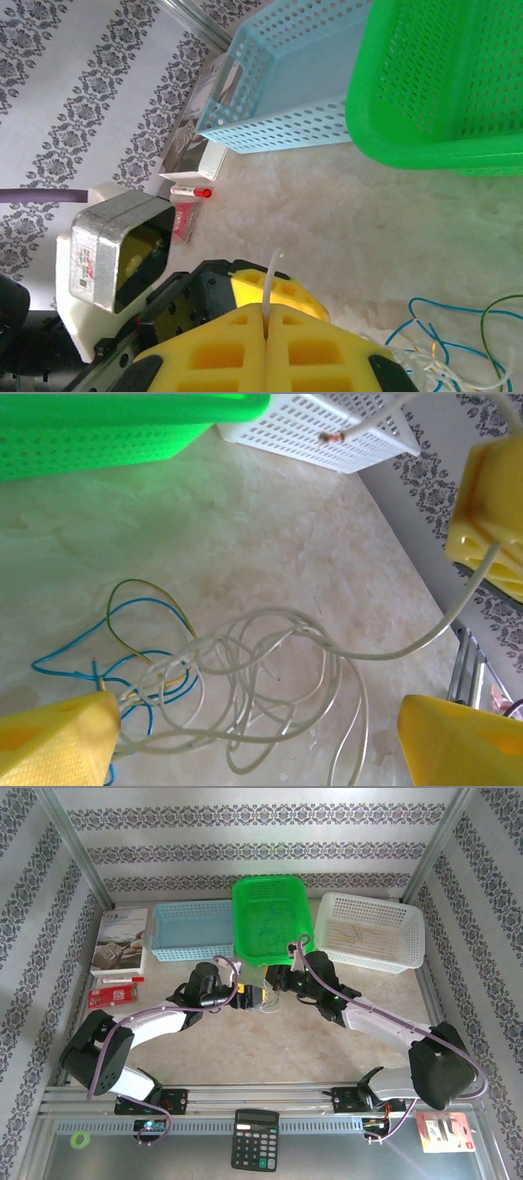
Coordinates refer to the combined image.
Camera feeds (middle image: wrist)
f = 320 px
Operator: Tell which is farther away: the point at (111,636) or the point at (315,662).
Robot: The point at (315,662).
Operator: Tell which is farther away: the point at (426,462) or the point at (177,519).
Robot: The point at (426,462).
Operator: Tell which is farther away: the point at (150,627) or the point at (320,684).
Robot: The point at (320,684).
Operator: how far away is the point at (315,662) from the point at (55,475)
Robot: 253 millimetres.
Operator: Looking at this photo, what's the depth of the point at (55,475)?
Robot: 209 millimetres.
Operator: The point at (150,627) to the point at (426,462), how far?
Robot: 583 millimetres.
